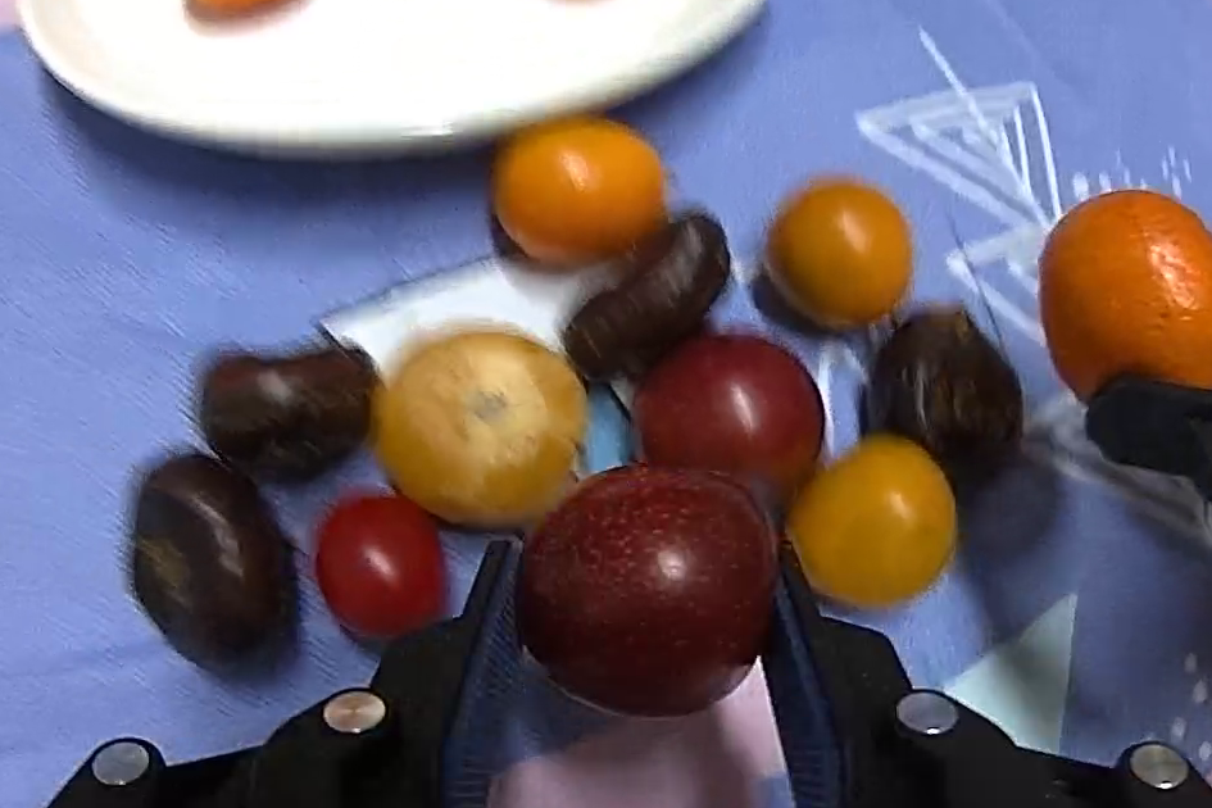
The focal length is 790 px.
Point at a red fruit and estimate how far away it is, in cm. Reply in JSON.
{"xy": [650, 571], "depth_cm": 9.7}
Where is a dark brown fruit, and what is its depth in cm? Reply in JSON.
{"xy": [209, 554], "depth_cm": 12.7}
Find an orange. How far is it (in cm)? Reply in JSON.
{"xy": [1135, 282], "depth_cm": 11.4}
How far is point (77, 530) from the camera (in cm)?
14.8
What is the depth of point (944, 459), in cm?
17.4
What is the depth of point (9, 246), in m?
0.170
